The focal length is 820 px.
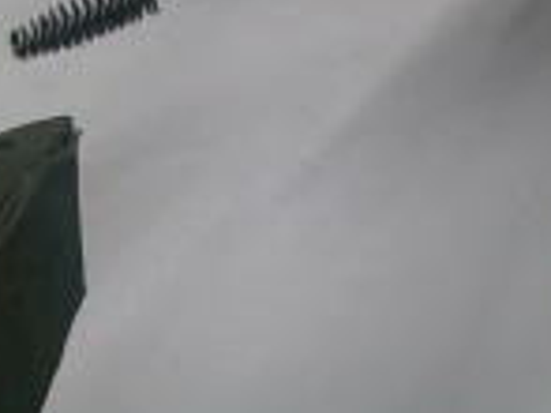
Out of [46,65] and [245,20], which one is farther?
[245,20]

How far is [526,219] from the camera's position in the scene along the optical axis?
0.745ft

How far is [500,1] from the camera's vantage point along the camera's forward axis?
0.254m

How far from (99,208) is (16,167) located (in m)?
0.097

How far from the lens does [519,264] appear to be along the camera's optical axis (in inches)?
8.68

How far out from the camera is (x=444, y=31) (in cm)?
24.1

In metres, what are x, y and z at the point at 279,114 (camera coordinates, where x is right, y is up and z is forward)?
(0.001, 0.024, 0.209)

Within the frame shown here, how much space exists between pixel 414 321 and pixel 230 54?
8.2cm

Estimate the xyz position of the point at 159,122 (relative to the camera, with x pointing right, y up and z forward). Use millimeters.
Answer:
(-28, 21, 196)

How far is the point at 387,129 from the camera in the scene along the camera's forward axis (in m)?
0.221

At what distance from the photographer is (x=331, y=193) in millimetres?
207

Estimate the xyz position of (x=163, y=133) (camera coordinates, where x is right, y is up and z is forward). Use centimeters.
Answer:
(-2.7, 1.8, 19.5)

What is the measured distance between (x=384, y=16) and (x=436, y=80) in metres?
0.024

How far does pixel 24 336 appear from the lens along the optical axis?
82 mm

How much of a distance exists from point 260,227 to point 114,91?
0.048 m

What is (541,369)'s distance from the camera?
8.32 inches

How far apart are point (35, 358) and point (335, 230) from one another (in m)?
0.124

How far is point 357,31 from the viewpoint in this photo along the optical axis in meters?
0.229

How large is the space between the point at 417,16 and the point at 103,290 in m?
0.126
